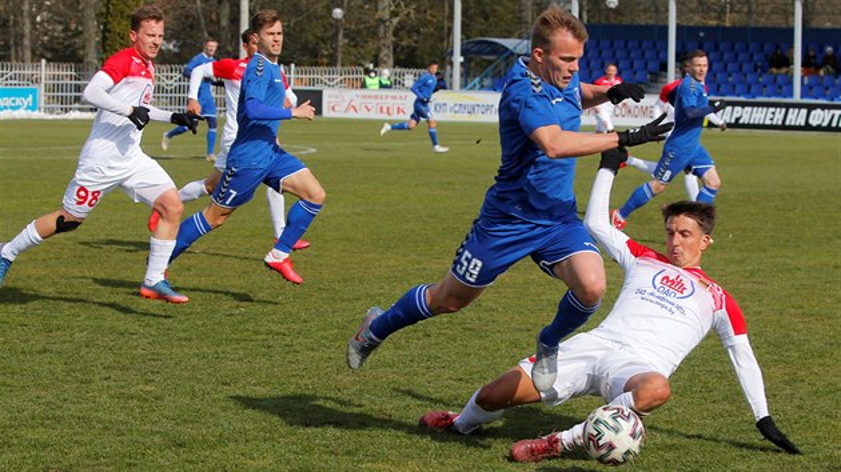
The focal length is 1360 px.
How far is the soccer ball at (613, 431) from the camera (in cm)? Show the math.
Endpoints: (583, 434), (644, 434)
True size ≈ 25.6 cm
Size in pixels = 644 − 583 = 61 px
Distance from the camera = focal length × true size ÷ size in pixels = 1360 × 25.6 ÷ 61 = 570.8 cm
